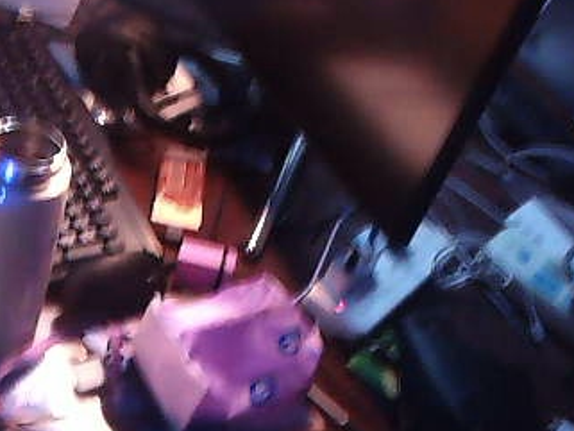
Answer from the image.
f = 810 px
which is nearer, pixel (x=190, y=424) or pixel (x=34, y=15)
Pixel (x=190, y=424) is closest.
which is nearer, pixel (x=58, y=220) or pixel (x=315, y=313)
Pixel (x=58, y=220) is closest.
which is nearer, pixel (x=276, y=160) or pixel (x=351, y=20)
Pixel (x=351, y=20) is closest.
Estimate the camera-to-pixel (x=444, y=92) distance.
668 mm, roughly.
